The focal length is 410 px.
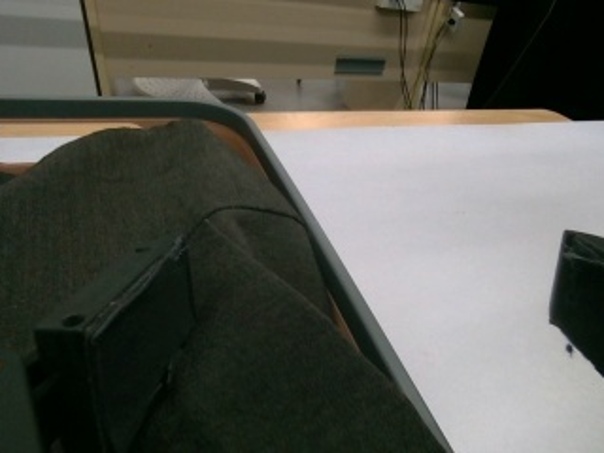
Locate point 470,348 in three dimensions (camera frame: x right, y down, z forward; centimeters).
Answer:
(9.8, 7.1, 23.2)

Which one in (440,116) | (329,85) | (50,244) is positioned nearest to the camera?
(50,244)

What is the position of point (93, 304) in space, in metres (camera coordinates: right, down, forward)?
(-0.031, 0.012, 0.064)

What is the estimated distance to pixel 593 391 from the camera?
216 millimetres

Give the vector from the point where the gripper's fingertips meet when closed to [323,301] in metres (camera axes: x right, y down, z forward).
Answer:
(-0.009, 0.017, 0.024)

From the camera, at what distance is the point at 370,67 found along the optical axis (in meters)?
1.57

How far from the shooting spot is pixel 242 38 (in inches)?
53.60

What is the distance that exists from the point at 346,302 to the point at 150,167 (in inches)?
4.72

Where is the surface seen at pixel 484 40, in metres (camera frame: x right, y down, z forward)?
(0.749, -0.765, 1.631)

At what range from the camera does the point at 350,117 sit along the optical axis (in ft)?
1.78

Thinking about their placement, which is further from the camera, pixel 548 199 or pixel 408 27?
pixel 408 27

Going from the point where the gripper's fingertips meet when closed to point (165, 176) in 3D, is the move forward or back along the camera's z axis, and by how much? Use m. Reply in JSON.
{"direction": "forward", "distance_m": 0.077}

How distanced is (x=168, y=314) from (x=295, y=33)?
1485mm

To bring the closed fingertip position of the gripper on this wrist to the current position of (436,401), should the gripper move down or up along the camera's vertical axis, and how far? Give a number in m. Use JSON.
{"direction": "down", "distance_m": 0.081}

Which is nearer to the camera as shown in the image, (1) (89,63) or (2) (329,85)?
(1) (89,63)

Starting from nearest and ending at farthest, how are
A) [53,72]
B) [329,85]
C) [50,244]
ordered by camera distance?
[50,244], [53,72], [329,85]

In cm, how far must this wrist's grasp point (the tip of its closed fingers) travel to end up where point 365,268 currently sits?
16.9

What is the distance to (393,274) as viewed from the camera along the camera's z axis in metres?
0.28

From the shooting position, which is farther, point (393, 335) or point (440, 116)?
point (440, 116)

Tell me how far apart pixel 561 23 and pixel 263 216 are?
1553 millimetres

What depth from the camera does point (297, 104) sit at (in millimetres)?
2152

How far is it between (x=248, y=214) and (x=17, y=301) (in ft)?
0.24

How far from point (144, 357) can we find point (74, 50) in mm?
1389

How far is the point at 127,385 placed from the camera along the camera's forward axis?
66mm

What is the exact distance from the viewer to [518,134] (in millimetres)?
520

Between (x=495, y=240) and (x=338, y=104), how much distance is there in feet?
6.63

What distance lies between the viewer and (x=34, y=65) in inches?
46.77
